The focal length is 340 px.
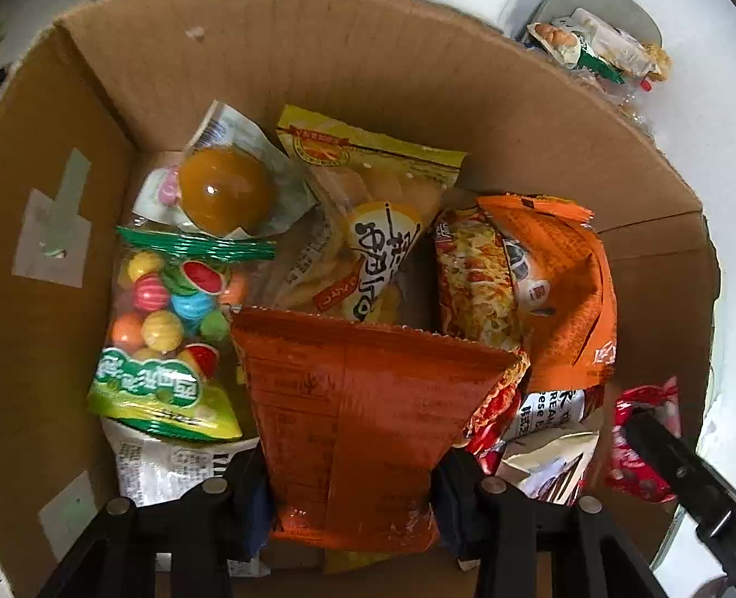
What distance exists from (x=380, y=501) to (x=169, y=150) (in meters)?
0.18

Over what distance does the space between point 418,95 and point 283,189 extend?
0.07 m

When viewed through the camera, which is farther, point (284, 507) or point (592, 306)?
point (592, 306)

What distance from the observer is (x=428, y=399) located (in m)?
0.07

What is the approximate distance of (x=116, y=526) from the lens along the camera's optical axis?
1.87 inches

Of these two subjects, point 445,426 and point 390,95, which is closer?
point 445,426

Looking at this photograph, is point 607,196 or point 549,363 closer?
point 549,363

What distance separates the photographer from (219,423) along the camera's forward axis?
12.4 centimetres

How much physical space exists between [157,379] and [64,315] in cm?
4.9

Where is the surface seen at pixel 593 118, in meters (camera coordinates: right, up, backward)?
(0.093, 0.077, -0.102)

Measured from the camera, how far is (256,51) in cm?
8.8

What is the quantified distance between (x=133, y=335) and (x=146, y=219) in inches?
2.19

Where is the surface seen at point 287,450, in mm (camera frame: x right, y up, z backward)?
(-20, -37, -76)

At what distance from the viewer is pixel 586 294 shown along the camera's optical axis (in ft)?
0.39

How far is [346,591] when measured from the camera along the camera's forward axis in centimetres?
13.6

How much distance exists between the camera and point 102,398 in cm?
10.8

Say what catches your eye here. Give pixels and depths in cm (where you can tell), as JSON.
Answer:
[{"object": "cardboard box", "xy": [47, 267]}, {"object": "orange snack packet", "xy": [349, 432], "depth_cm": 7.4}]

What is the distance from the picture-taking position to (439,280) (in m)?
0.17
